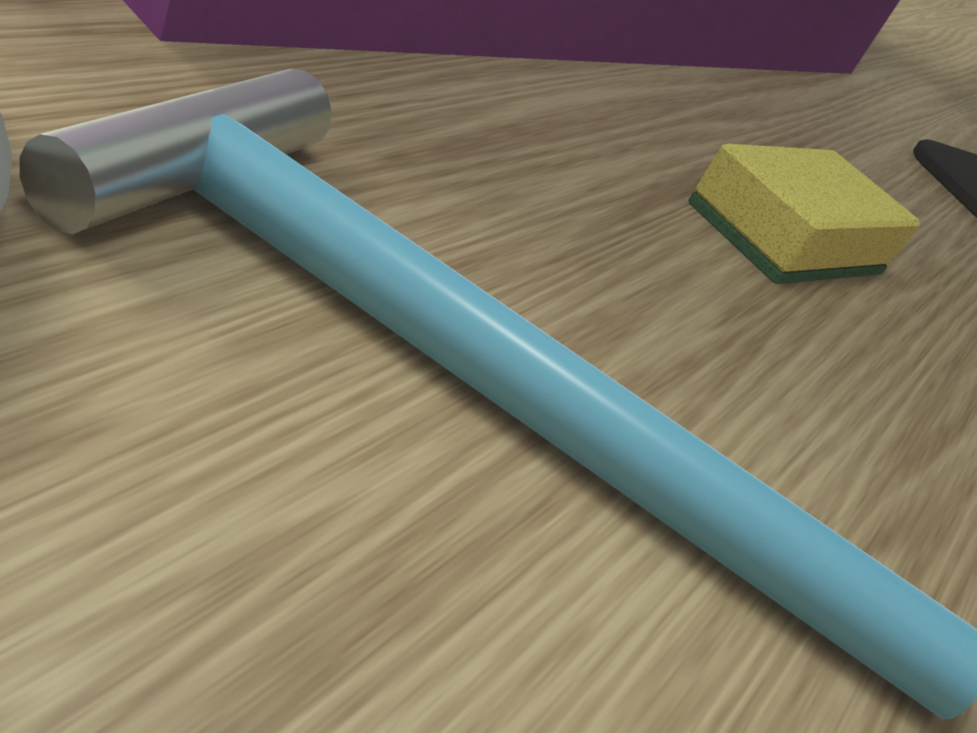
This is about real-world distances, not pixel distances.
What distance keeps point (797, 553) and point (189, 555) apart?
15.4 cm

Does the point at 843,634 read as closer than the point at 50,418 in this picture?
No

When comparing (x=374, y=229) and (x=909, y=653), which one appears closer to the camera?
(x=909, y=653)

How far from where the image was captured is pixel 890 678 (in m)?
0.275

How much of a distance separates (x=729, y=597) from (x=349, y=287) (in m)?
0.137

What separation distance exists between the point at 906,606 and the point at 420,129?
0.260 m

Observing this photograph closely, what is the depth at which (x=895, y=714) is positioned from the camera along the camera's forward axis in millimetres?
275

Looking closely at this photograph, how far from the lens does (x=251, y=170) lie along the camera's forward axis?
0.305 metres

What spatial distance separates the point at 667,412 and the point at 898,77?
66.3 centimetres

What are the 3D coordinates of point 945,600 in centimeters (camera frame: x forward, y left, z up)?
(32.4, -14.2, -7.3)

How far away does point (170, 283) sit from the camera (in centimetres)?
28.6

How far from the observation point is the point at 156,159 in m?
0.290

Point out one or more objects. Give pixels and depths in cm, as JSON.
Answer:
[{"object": "hammer", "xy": [496, 358], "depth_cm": 28.9}]

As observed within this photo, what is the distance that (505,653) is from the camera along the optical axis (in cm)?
23.6

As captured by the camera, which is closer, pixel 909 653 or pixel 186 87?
pixel 909 653

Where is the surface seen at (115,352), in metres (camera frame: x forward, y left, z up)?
(0.258, 0.092, 0.004)

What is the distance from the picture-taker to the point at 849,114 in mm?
722

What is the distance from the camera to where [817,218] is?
0.439 meters
